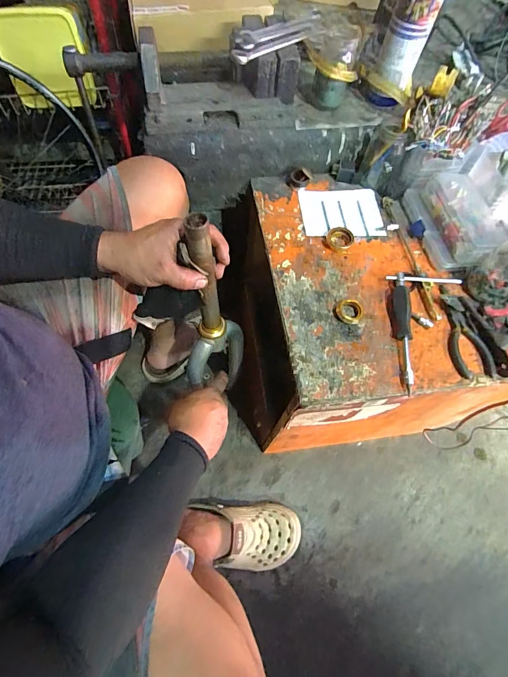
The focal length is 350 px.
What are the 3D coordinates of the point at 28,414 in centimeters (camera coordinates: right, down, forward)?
(-20.8, 6.9, 31.8)

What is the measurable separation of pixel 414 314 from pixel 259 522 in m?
0.537

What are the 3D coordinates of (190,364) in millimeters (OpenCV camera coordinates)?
(-110, 43, 601)

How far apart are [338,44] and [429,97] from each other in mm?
171

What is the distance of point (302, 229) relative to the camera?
611 mm

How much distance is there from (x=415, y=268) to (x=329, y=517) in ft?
1.982

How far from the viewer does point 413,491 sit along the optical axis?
895 mm

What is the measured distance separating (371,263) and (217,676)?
54.9 centimetres

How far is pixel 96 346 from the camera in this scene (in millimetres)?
476

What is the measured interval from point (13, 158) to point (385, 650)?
1698mm

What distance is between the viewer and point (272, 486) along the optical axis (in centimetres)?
86.8

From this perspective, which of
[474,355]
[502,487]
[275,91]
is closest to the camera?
[474,355]

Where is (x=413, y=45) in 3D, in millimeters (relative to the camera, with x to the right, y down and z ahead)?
(254, -472, 570)

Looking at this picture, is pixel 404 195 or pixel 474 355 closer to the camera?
pixel 474 355

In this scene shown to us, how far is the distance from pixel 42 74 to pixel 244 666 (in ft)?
3.839

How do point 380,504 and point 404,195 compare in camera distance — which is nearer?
point 404,195

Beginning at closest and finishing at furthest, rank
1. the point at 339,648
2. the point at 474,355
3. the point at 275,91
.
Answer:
the point at 474,355 < the point at 275,91 < the point at 339,648

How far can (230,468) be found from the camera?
88.7cm

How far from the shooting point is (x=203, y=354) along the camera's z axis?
1.934ft

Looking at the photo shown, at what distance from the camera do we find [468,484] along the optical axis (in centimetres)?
91.9

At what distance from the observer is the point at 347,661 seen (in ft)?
2.533

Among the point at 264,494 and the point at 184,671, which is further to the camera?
the point at 264,494

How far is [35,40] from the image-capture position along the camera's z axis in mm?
762
